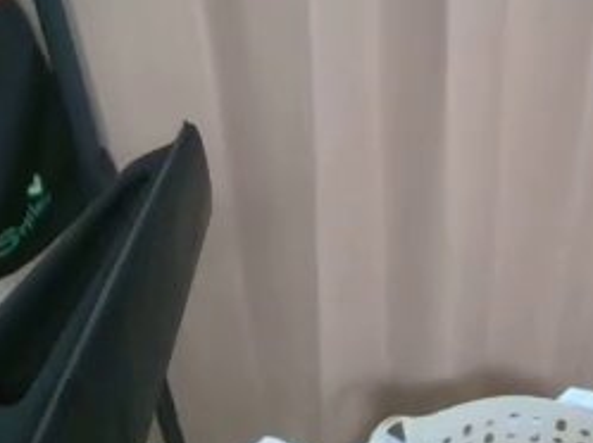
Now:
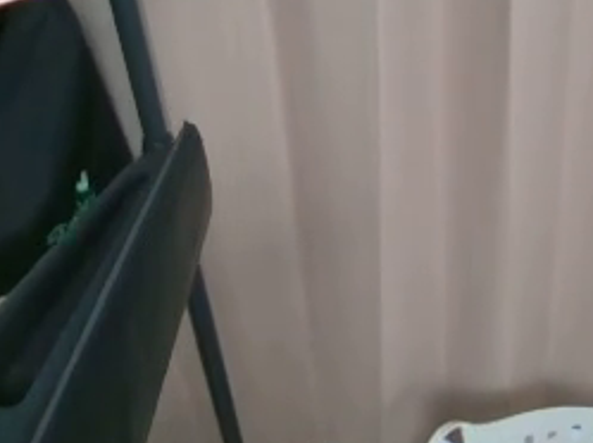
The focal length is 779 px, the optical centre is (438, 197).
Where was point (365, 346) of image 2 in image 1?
[306, 340]
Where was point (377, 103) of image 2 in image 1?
[314, 103]
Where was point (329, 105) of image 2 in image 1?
[266, 106]
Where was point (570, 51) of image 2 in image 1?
[503, 51]
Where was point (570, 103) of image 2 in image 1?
[504, 101]
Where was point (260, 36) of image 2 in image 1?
[195, 38]
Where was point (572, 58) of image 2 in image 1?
[505, 58]
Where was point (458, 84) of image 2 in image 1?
[394, 84]
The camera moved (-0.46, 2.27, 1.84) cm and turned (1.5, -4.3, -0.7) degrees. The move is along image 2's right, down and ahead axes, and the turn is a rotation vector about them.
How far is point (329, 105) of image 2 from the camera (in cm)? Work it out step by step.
Same point in image 1: (266, 106)
Lens distortion: small
With the camera's turn undone = (266, 106) rotated by (-1.5, 4.3, 0.7) degrees = (328, 126)
Disparity in y = 126 − 105 = 21 px
Pixels from centre = 126 − 197 = -71 px
Depth = (focal length × move down − pixels from centre × move ahead) ÷ disparity = (779 × 2.27 − (-71) × 1.84) ÷ 21 = (1768.33 − (-130.64)) ÷ 21 = 1898.97 ÷ 21 = 90.4 cm
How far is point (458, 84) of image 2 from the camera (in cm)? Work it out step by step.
Same point in image 1: (394, 84)
Lens distortion: small
With the camera's turn undone = (394, 84) rotated by (-1.5, 4.3, 0.7) degrees = (454, 105)
Disparity in y = 105 − 84 = 21 px
Pixels from centre = 105 − 197 = -92 px
Depth = (focal length × move down − pixels from centre × move ahead) ÷ disparity = (779 × 2.27 − (-92) × 1.84) ÷ 21 = (1768.33 − (-169.28)) ÷ 21 = 1937.61 ÷ 21 = 92.3 cm
